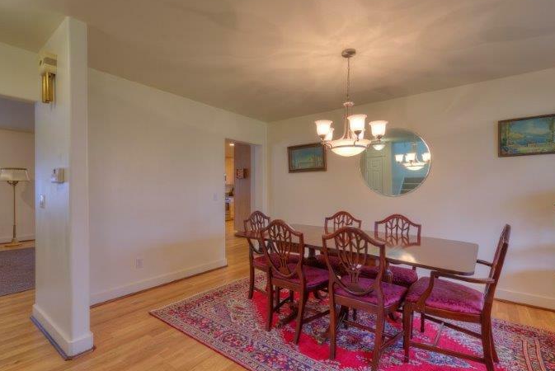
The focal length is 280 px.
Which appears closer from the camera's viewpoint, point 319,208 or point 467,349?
point 467,349

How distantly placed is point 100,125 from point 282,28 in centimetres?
211

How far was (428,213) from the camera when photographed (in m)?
3.46

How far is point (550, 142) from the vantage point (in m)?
2.83

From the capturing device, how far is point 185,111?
3718 mm

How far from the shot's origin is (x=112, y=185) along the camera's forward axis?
3.02 meters

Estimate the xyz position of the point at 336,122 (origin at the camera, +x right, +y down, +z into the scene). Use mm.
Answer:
(867, -931, 4213)

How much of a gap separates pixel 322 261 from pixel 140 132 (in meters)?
2.49

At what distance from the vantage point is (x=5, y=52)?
2.28 metres

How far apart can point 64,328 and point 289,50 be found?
2848 millimetres

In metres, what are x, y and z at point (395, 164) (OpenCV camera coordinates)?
(1.54, -0.27, 3.71)

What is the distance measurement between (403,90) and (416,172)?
1.02 m

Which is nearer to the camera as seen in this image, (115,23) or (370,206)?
(115,23)

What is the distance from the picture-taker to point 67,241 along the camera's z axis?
2.04m

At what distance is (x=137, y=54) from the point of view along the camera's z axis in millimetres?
2544

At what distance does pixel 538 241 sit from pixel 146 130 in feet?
14.4

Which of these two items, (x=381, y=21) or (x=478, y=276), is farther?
(x=478, y=276)

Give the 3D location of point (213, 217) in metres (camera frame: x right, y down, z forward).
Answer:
(-0.94, 0.47, 4.09)

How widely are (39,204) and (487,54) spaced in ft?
13.8

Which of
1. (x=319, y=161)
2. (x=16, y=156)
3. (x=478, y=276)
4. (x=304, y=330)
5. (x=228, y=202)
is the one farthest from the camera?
(x=228, y=202)

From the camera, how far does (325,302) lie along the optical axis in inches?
113

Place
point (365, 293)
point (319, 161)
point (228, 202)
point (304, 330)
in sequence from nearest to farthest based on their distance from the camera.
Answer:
point (365, 293), point (304, 330), point (319, 161), point (228, 202)

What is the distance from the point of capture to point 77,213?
2.04 m
